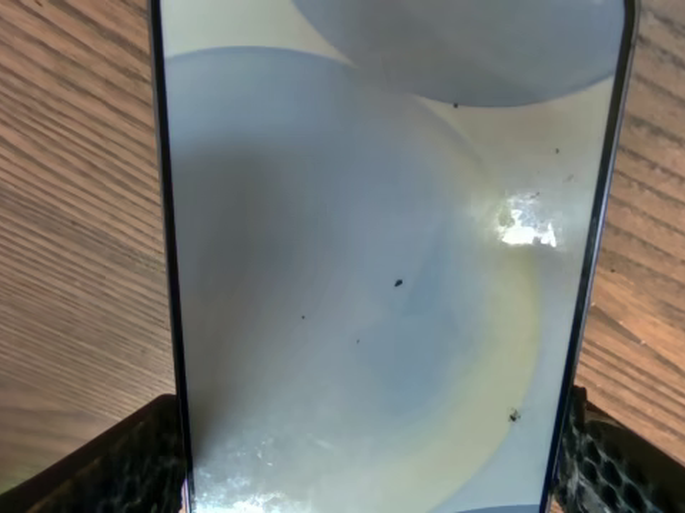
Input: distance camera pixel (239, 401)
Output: 9.0 centimeters
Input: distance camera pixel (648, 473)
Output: 6.1 centimeters
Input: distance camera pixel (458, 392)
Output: 8.7 centimeters
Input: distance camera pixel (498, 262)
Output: 8.0 centimeters
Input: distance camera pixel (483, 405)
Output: 8.7 centimeters
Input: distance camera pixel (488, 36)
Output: 7.2 centimeters
